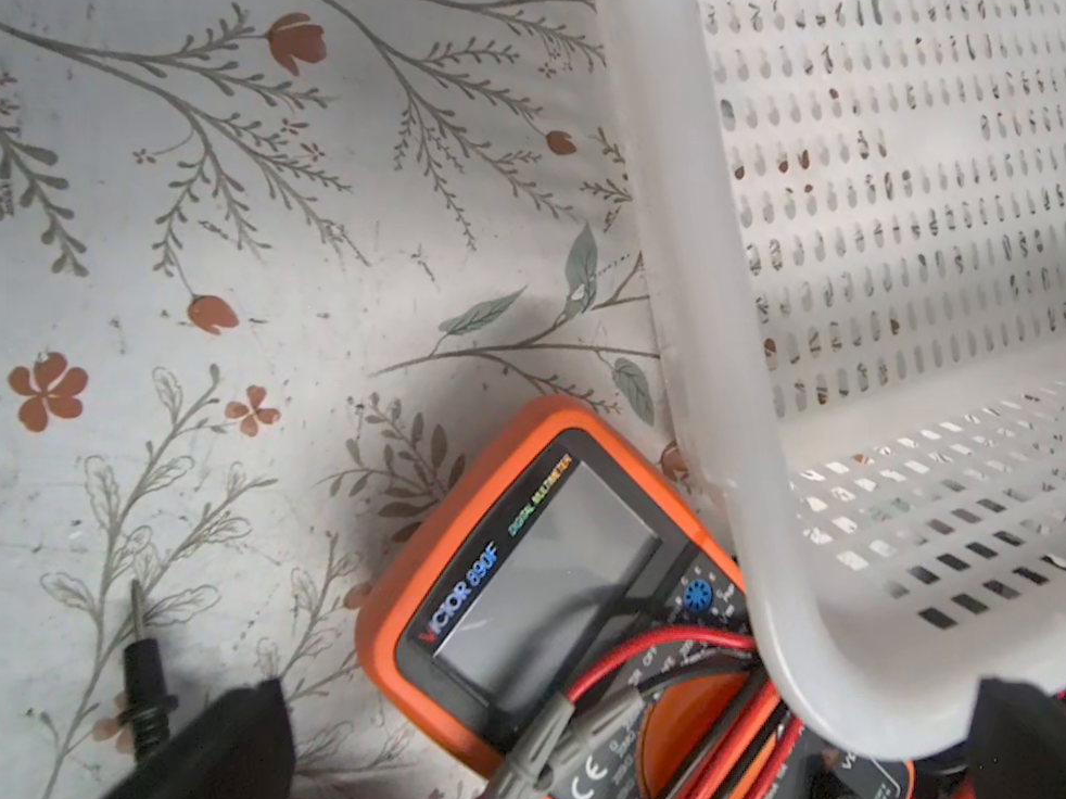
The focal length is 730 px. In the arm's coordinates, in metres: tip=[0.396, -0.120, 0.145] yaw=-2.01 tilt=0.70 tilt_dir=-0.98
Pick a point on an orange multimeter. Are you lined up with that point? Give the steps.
Orange multimeter: pixel (560, 617)
Spot straight below the gripper: (474, 576)
Error right in the picture: about 0.022 m
Error up in the picture: about -0.012 m
Picture right, in the arm's axes = (cos(yaw), sin(yaw)) = (cos(-2.01), sin(-2.01)) = (-0.425, -0.905)
Picture up, in the arm's axes = (-sin(yaw), cos(yaw)) = (0.905, -0.425)
Move = error right * picture right + error up * picture up = 0.022 * (-0.425, -0.905) + (-0.012) * (0.905, -0.425) = (-0.020, -0.015) m
Target = tip + move = (0.396, -0.120) + (-0.020, -0.015) = (0.376, -0.135) m
Distance to move = sqrt((-0.020)^2 + (-0.015)^2) = 0.025 m
Lined up (within 0.02 m)? 0.025 >= 0.02, so no
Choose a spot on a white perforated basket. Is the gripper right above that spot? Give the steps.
White perforated basket: pixel (988, 165)
Spot straight below the gripper: (474, 576)
Error right in the picture: about 0.218 m
Error up in the picture: about 0.129 m
Picture right, in the arm's axes = (cos(yaw), sin(yaw)) = (cos(-2.01), sin(-2.01)) = (-0.425, -0.905)
Picture up, in the arm's axes = (-sin(yaw), cos(yaw)) = (0.905, -0.425)
Move = error right * picture right + error up * picture up = 0.218 * (-0.425, -0.905) + 0.129 * (0.905, -0.425) = (0.024, -0.252) m
Target = tip + move = (0.396, -0.120) + (0.024, -0.252) = (0.420, -0.372) m
Distance to move = sqrt(0.024^2 + (-0.252)^2) = 0.253 m
Lined up (within 0.02 m)? 0.253 >= 0.02, so no
